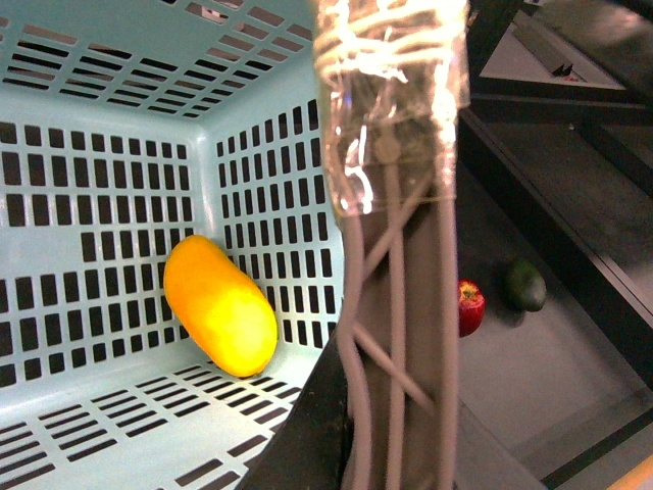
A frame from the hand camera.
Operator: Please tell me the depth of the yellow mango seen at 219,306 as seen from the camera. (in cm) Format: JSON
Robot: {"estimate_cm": 27}
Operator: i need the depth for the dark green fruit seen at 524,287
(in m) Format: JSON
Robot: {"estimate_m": 0.69}
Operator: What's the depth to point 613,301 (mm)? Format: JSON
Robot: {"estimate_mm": 718}
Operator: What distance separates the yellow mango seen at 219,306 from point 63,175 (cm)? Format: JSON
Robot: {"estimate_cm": 14}
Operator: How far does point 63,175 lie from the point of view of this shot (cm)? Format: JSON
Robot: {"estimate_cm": 28}
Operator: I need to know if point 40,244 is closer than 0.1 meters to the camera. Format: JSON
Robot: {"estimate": false}
